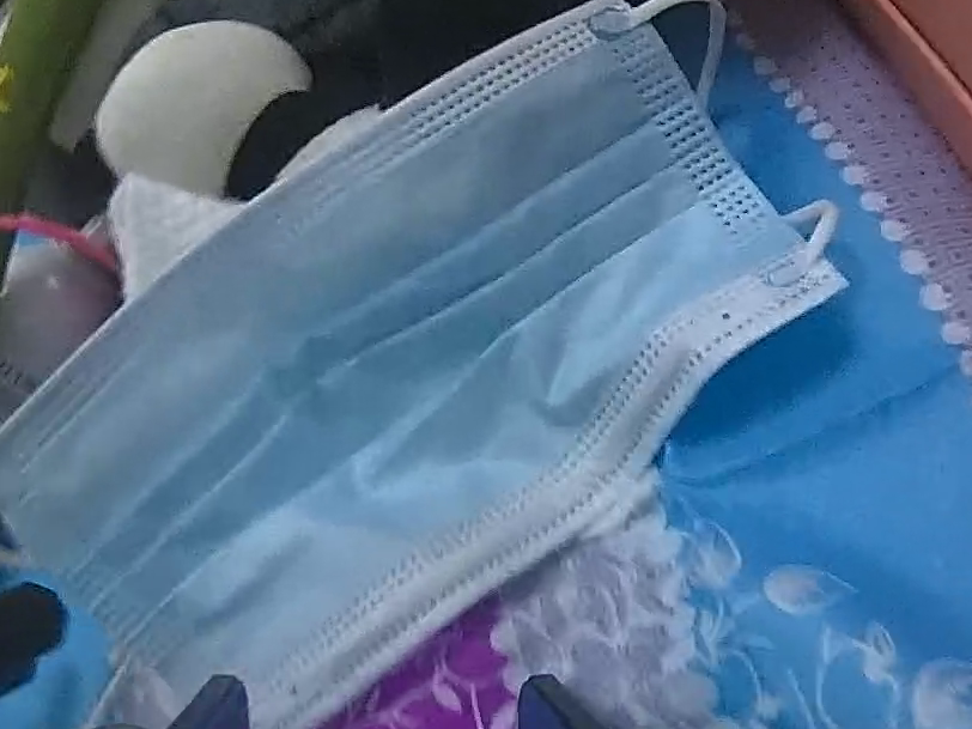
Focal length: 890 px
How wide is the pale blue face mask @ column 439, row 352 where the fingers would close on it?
0.094 meters.

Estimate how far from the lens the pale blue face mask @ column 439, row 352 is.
0.189 meters.

